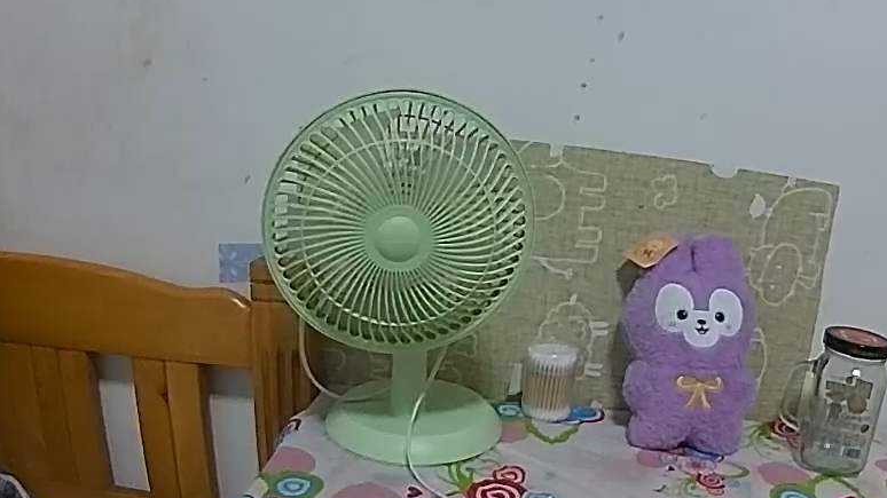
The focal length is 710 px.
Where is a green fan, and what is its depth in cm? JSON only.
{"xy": [394, 200], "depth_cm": 52.6}
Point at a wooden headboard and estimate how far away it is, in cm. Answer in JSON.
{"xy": [31, 324], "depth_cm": 73.4}
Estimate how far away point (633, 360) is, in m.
0.726
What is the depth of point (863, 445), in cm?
65.1
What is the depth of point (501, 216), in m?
0.551
